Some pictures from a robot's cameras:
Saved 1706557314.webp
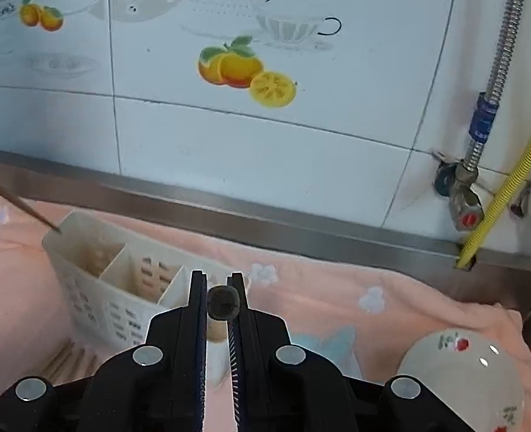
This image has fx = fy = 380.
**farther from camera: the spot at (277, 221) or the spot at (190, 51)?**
The spot at (277, 221)

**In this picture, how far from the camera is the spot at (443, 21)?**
Approx. 28.0 cm

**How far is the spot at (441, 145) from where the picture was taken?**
Approx. 35.9 cm

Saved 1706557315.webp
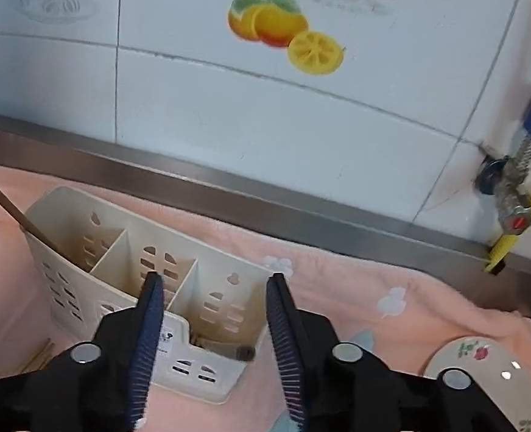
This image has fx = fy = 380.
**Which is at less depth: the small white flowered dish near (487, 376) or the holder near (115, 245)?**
The holder

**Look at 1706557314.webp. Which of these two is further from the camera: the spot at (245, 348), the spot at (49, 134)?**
The spot at (49, 134)

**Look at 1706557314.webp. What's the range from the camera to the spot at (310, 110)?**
Approx. 35.9 cm

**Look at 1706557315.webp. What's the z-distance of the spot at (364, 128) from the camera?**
Approx. 32.4 cm

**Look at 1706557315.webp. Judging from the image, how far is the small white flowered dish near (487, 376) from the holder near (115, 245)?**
Approx. 43.9 cm

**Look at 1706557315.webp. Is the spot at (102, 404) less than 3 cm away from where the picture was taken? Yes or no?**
No

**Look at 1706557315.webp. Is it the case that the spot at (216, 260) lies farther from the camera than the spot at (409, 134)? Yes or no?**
No

